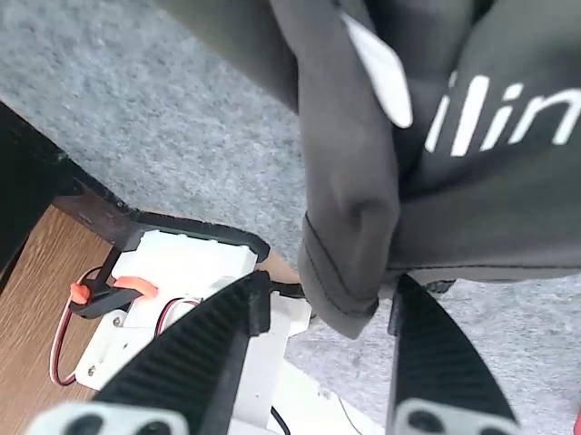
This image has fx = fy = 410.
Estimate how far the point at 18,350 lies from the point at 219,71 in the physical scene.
11.1 inches
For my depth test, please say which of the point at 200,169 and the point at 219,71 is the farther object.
the point at 200,169
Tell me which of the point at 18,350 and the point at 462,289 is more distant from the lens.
the point at 18,350
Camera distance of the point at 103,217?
8.0 inches
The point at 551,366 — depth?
9.3 inches
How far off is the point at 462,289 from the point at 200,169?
5.0 inches
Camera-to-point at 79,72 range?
5.1 inches
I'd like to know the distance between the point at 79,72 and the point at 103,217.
3.5 inches
